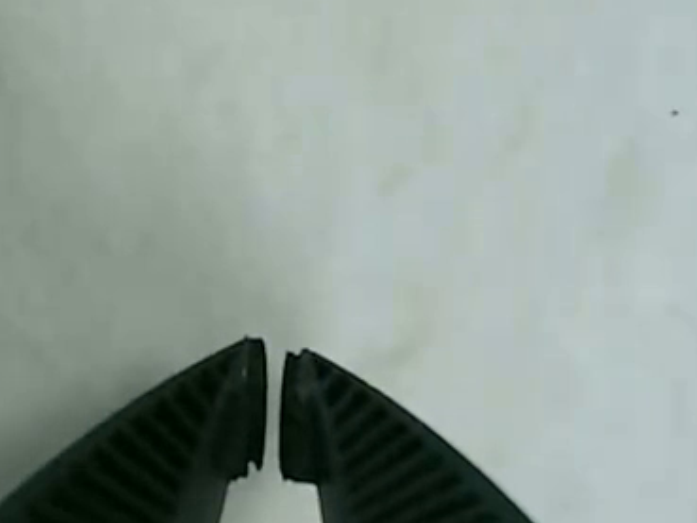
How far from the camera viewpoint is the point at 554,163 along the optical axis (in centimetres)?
14.9

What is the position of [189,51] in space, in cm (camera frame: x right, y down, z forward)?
(-2.7, -3.5, 14.2)

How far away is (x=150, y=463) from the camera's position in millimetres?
103

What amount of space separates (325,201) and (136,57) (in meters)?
0.040

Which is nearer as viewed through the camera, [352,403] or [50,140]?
[352,403]

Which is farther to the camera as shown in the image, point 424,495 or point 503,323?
point 503,323

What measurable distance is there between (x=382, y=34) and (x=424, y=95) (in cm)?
1.3

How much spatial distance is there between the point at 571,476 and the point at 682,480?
20 mm

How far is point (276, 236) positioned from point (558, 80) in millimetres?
57

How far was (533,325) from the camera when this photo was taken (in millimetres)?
148

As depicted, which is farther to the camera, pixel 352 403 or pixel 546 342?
pixel 546 342

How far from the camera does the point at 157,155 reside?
0.462 ft

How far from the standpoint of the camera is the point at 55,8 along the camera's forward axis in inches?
5.48

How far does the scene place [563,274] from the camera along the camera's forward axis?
0.487 ft

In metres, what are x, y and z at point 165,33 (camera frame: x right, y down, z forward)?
(-0.031, -0.038, 0.142)

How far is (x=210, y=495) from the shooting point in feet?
0.367

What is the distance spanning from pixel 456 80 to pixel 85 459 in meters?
0.088

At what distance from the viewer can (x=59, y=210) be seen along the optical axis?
13.8 centimetres

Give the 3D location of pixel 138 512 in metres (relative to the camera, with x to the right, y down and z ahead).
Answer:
(-0.024, 0.028, 0.095)

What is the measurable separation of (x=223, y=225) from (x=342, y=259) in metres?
0.021

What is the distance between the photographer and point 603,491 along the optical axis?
0.147 m
